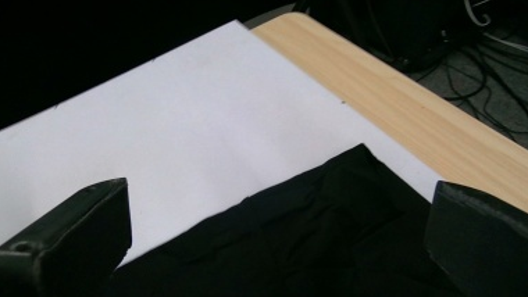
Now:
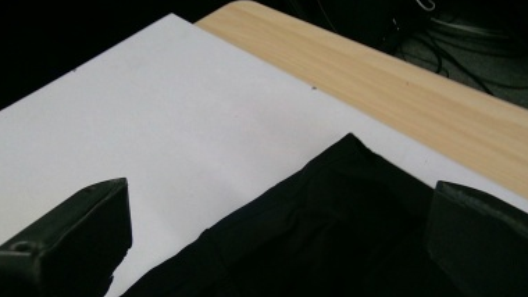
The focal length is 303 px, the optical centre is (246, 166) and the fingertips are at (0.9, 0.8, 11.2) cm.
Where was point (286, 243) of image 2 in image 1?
[303, 213]
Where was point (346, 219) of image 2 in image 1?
[348, 204]
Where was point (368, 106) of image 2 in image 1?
[386, 122]
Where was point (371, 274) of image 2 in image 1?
[359, 243]
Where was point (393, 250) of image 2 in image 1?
[379, 230]
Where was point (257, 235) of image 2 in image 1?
[284, 205]
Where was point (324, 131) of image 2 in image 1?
[344, 137]
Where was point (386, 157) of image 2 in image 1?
[388, 165]
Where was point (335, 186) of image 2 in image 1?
[344, 180]
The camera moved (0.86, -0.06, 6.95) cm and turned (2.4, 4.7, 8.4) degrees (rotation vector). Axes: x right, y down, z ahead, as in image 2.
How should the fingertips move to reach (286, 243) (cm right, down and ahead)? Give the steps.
In image 1: (303, 213)
Lens distortion: small
Without the rotation = (303, 213) rotated by (-2.4, -4.7, -8.4) degrees = (285, 218)
Disparity in y = 218 − 243 = -25 px
Pixels from centre = 218 − 166 = 52 px
Depth = (focal length × move down − pixels from centre × move ahead) ÷ disparity = (303 × (-0.06) − 52 × 6.95) ÷ (-25) = (-18.18 − 361.4) ÷ (-25) = -379.58 ÷ (-25) = 15.2 cm
Right of the camera = (x − centre x) × depth ÷ focal length = (286 − 246) × 15.2 ÷ 303 = 2.0 cm
Down from the camera = (y − centre y) × depth ÷ focal length = (243 − 166) × 15.2 ÷ 303 = 3.9 cm
Offset = (right, down, depth) − fingertips = (2.0, 3.9, 15.2) − (0.9, 0.8, 11.2) = (1.1, 3.1, 4.0) cm
Between the fingers? no
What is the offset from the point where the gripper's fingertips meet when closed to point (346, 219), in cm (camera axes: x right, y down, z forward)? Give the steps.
In image 1: (348, 204)
Lens distortion: small
Without the rotation = (348, 204) rotated by (-2.4, -4.7, -8.4) degrees = (327, 203)
Disparity in x = 327 − 346 = -19 px
Pixels from centre = 327 − 246 = 81 px
Depth = (focal length × move right − pixels from centre × move ahead) ÷ disparity = (303 × 0.86 − 81 × 6.95) ÷ (-19) = (260.58 − 562.95) ÷ (-19) = -302.37 ÷ (-19) = 15.9 cm
Right of the camera = (x − centre x) × depth ÷ focal length = (346 − 246) × 15.9 ÷ 303 = 5.2 cm
Down from the camera = (y − centre y) × depth ÷ focal length = (219 − 166) × 15.9 ÷ 303 = 2.8 cm
Offset = (right, down, depth) − fingertips = (5.2, 2.8, 15.9) − (0.9, 0.8, 11.2) = (4.3, 2.0, 4.7) cm
Between the fingers? no
